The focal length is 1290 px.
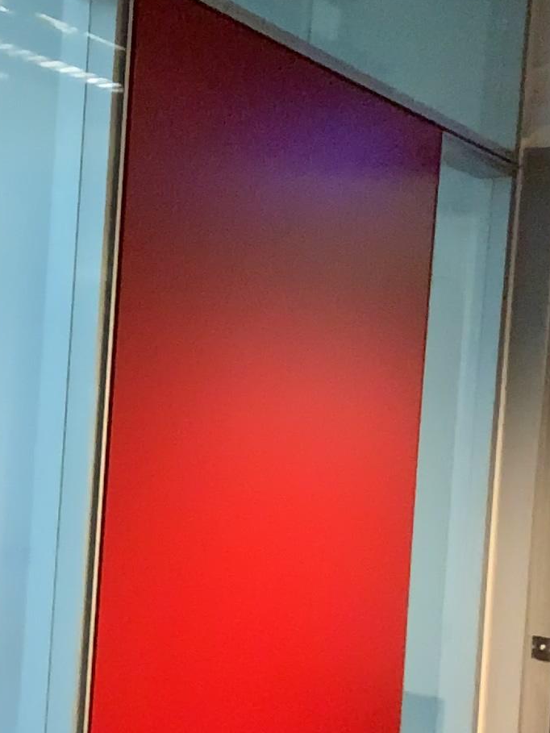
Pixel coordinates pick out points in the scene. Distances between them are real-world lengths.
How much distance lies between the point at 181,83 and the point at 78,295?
1.10 ft

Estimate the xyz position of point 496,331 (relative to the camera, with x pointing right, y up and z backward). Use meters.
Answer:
(0.49, 0.08, -2.93)

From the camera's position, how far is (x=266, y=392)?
1.96m

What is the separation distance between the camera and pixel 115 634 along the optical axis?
1661mm

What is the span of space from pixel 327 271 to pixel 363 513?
47 cm

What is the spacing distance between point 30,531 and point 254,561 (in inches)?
18.5

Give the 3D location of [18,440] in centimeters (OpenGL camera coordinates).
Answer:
(-32, -9, -159)

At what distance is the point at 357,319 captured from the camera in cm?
224

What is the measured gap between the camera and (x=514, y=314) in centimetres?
293

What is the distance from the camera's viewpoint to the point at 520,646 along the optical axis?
9.76 ft

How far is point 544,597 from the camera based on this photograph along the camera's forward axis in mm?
3023

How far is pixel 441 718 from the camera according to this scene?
294cm

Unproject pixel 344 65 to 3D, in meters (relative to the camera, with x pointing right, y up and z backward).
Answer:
(0.16, 0.70, -3.07)

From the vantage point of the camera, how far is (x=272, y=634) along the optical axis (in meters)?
2.02

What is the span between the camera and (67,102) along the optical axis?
159cm
